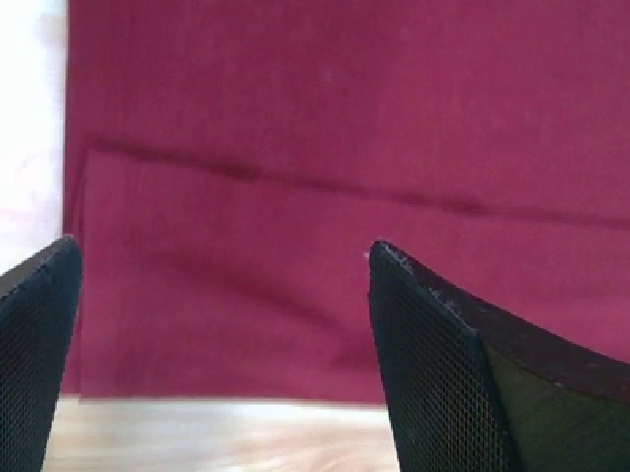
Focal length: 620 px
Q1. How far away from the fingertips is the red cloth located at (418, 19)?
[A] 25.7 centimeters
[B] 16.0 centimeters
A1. B

